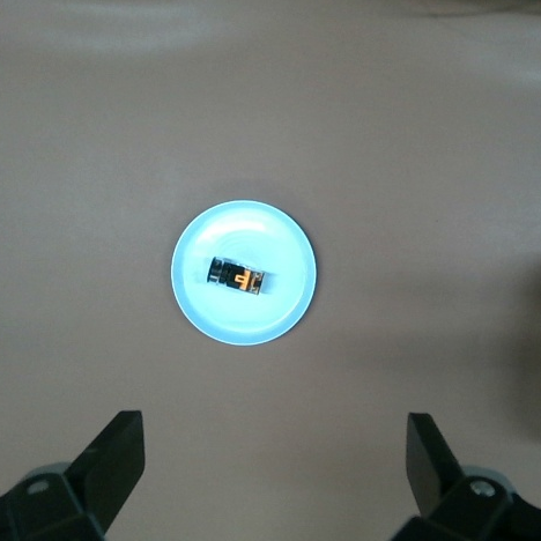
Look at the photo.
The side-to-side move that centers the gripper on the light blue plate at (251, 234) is 58 millimeters left.
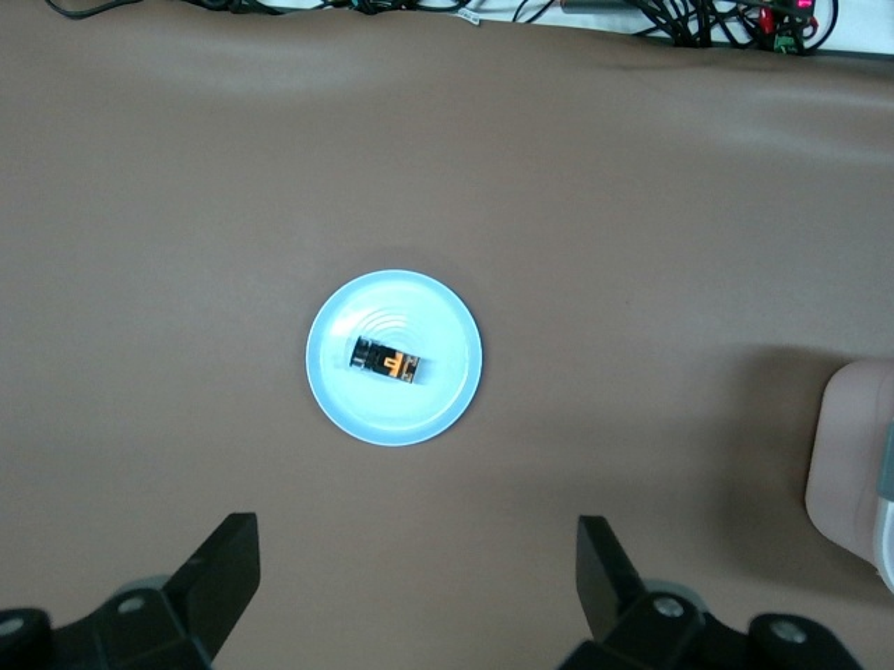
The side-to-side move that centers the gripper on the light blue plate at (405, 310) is 40 millimeters left.
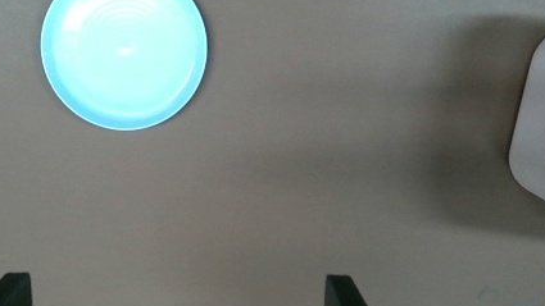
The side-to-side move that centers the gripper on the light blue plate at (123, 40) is 87 millimeters left.
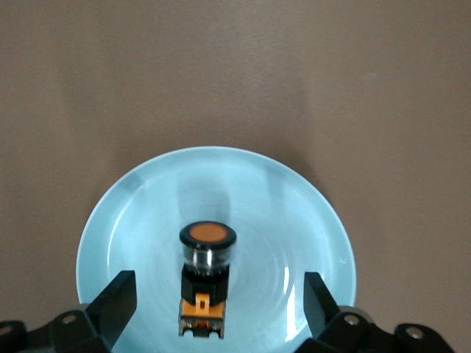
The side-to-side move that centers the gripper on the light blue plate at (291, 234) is 48 millimeters right.
